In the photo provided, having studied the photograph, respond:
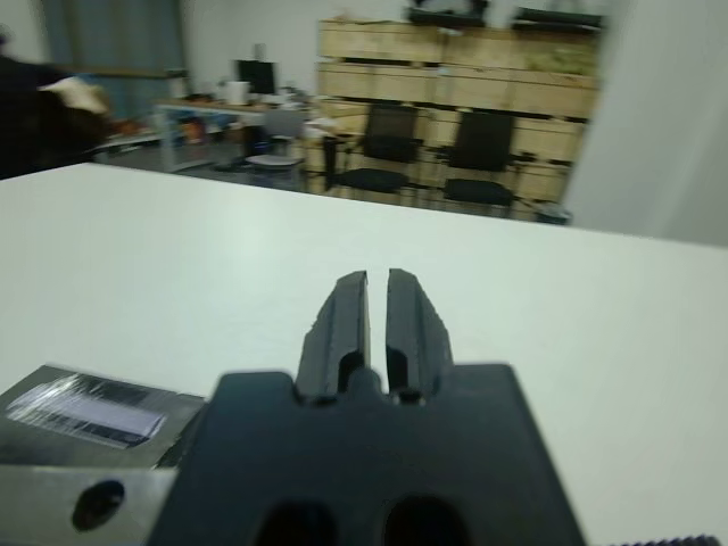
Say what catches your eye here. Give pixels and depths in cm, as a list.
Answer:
- lid (97, 411): 18.1 cm

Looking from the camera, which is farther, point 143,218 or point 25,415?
point 143,218

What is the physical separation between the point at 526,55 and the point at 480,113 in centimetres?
63.5

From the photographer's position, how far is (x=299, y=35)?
12.117ft

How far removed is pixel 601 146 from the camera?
2.295m

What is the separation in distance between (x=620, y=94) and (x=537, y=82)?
1.716 ft

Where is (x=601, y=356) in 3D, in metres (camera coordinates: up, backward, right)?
(-0.057, -0.294, 0.197)

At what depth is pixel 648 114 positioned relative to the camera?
2051 millimetres

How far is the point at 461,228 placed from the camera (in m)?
0.559

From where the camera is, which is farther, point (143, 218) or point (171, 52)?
point (171, 52)

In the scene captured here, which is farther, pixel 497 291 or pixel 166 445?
pixel 497 291

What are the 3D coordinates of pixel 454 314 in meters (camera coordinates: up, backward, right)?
(-0.022, -0.334, 0.078)

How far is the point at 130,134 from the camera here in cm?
394.1

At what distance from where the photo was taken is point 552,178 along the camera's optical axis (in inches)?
99.86

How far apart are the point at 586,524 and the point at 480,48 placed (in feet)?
10.377

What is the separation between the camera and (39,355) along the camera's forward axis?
9.64 inches

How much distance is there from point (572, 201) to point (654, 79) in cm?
84.5

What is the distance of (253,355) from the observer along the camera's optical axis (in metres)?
0.262
